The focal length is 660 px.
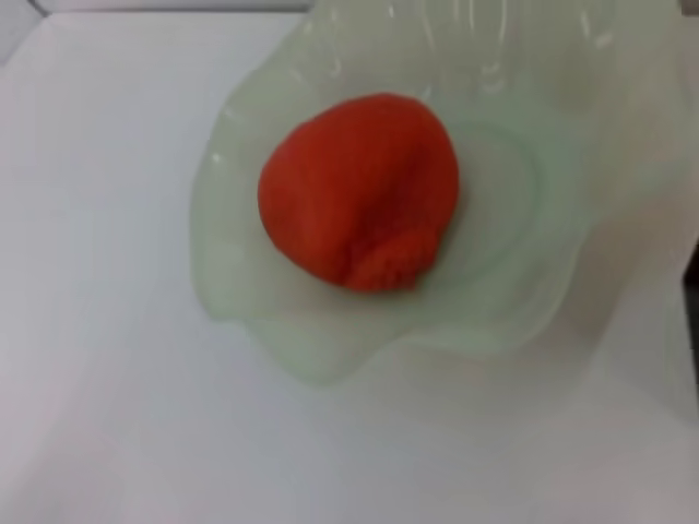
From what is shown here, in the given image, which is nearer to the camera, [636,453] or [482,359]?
[636,453]

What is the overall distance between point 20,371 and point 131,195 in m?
0.128

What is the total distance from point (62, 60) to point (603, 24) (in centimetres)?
47.0

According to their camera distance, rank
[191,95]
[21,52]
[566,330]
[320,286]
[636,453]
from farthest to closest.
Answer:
[21,52], [191,95], [320,286], [566,330], [636,453]

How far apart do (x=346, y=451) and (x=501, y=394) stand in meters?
0.069

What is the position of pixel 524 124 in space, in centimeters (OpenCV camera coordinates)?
(7.9, -6.5, 31.3)

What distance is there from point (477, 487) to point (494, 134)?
16.4cm

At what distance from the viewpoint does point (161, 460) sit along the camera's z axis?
0.318 meters

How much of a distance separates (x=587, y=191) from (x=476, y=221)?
0.048 m

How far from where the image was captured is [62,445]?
35.3 centimetres

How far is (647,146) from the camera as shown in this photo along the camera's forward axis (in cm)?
28.3

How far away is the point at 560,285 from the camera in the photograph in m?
0.270

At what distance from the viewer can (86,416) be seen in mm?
356

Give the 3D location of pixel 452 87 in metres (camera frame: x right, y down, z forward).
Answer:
(0.049, -0.090, 0.341)

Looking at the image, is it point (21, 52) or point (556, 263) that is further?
point (21, 52)

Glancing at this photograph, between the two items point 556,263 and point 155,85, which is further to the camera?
point 155,85

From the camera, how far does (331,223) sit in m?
0.278

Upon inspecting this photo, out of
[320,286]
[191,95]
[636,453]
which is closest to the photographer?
[636,453]

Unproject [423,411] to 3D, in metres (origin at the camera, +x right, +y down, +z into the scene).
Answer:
(0.027, 0.060, 0.271)

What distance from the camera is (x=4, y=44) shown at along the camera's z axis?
25.23 inches

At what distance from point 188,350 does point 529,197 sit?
0.188 m

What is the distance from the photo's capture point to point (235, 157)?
1.068ft

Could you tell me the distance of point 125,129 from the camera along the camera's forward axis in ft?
1.588
